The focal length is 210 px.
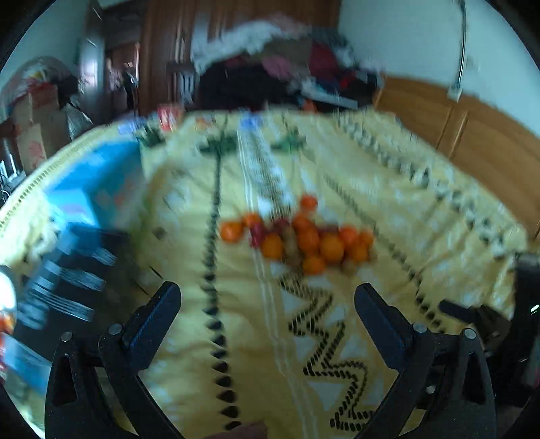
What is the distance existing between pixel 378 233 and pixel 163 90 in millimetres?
2082

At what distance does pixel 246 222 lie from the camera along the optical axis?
370 millimetres

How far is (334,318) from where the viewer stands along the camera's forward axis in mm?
242

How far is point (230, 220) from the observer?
1.192ft

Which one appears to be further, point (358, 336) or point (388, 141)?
point (388, 141)

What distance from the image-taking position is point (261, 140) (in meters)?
0.780

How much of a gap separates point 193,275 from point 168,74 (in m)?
2.021

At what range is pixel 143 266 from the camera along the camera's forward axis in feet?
0.854

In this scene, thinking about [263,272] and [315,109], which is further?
[315,109]

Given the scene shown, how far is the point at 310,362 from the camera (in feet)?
0.632

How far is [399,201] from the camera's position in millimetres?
507

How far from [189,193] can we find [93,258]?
289mm

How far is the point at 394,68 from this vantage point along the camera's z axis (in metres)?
0.948

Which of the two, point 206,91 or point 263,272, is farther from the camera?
point 206,91

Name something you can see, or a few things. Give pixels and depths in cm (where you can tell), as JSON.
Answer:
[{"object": "dark striped box", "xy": [63, 287]}, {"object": "yellow patterned cloth", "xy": [236, 337], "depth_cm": 20.7}, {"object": "blue box", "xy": [98, 182], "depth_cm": 16.4}]

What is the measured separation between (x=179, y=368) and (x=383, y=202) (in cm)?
56.5

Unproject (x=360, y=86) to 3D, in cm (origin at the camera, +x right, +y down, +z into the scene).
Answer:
(65.1, -98.4, 112.9)

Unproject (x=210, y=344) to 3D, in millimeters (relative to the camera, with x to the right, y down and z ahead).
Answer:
(-66, 134, 197)
